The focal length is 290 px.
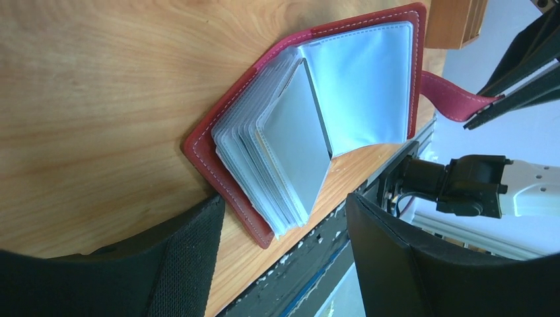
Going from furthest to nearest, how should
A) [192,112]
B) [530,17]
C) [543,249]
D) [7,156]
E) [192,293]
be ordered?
1. [543,249]
2. [530,17]
3. [192,112]
4. [192,293]
5. [7,156]

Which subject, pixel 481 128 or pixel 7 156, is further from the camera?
pixel 481 128

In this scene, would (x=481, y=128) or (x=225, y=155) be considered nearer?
(x=225, y=155)

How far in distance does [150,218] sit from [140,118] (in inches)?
1.70

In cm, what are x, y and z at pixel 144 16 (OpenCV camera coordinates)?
(-4.9, -5.1, 9.9)

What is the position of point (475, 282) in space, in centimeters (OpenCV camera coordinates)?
(3.3, 2.1, 4.8)

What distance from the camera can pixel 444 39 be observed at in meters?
0.41

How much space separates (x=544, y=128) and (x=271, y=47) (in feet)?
2.33

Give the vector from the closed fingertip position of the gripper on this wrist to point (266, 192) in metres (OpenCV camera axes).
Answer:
(-0.009, -0.002, 0.004)

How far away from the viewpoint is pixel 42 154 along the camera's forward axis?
8.5 centimetres

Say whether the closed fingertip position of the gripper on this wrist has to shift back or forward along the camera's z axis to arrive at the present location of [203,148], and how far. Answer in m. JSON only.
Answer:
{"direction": "back", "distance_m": 0.021}

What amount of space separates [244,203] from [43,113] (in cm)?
9.6

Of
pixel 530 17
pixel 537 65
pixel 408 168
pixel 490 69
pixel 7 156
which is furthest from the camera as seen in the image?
pixel 490 69

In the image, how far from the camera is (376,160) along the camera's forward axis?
1.219 feet

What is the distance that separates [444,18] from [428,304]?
453 millimetres

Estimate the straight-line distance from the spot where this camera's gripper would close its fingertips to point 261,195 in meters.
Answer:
0.01

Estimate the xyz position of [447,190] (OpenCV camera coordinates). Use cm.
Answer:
(23.9, 4.3, 41.7)

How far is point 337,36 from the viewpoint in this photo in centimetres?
15.4

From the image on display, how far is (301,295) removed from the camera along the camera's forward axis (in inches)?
10.73

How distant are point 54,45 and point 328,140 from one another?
0.506ft

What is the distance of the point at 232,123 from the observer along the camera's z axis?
5.07 inches

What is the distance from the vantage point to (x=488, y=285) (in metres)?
0.05

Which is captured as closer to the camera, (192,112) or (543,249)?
(192,112)

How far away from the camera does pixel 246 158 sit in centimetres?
13.6

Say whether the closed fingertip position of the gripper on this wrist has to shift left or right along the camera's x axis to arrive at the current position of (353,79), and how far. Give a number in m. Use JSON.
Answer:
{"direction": "right", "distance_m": 0.042}

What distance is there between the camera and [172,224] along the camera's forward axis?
0.324 feet

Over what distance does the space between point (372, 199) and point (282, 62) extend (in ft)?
0.97
